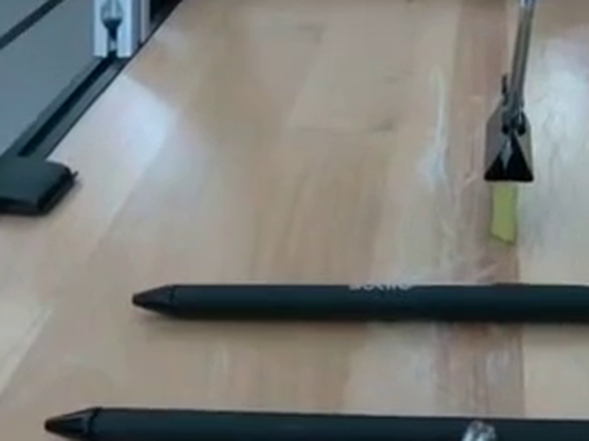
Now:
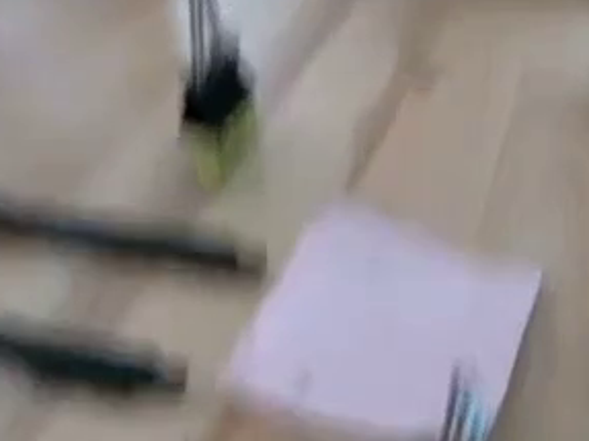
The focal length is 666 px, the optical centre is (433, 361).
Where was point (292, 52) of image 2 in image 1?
[482, 94]
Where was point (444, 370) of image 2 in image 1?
out of view
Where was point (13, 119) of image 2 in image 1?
[248, 206]
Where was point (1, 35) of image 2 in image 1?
[173, 125]
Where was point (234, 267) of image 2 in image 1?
out of view
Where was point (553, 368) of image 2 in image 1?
out of view
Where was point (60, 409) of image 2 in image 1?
out of view
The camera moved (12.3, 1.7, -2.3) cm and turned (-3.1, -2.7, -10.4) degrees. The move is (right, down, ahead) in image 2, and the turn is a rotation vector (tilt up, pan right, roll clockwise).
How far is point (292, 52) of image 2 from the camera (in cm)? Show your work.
Match in image 1: (482, 94)
Lens distortion: small
With the camera's turn undone = (482, 94) rotated by (3.1, 2.7, 10.4) degrees = (567, 66)
Shift in x = 567 - 292 = 275 px
Pixels from centre = 567 - 433 = 134 px
Depth = (focal length * move right - pixels from centre * move ahead) / shift = (666 * 12.3 - 134 * (-2.3)) / 275 = (8191.8 - (-308.2)) / 275 = 8500 / 275 = 30.9 cm
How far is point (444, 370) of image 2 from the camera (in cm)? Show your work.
Match in image 1: out of view, so can't triangulate
Estimated depth ≈ 18.7 cm
